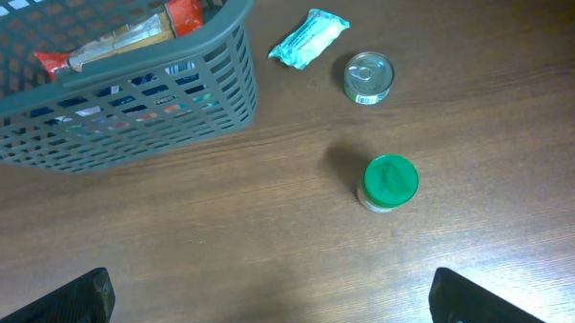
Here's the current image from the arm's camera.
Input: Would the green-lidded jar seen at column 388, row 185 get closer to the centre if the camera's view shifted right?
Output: yes
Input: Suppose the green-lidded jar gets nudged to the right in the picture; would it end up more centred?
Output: no
